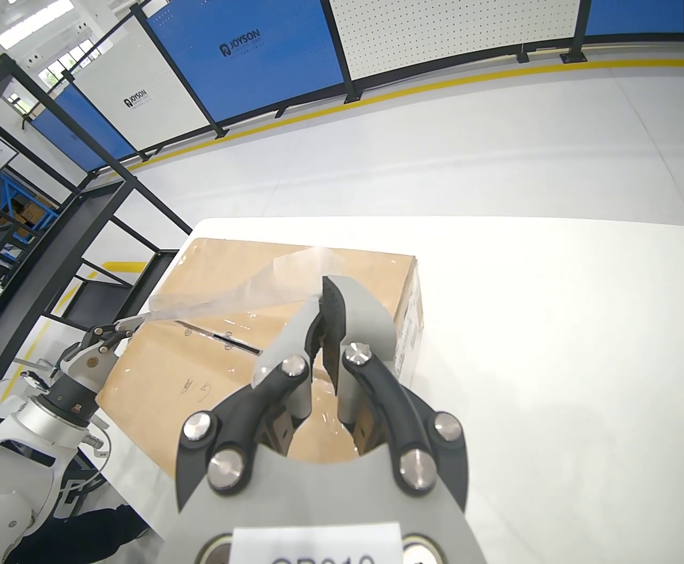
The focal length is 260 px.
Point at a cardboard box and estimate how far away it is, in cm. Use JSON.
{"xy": [169, 375], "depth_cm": 25.7}
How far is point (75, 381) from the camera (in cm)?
27.8
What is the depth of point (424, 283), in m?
0.39
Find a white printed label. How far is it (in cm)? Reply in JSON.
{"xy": [352, 543], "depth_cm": 5.1}
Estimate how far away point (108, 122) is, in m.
2.56
